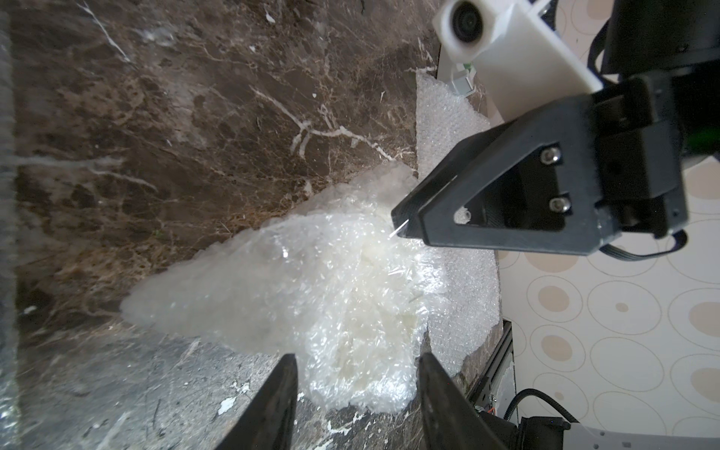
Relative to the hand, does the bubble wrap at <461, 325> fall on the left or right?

right

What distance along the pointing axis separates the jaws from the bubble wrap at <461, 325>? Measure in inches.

9.2

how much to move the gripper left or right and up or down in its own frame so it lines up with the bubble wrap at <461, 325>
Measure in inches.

right by 6.8 and down by 9.2

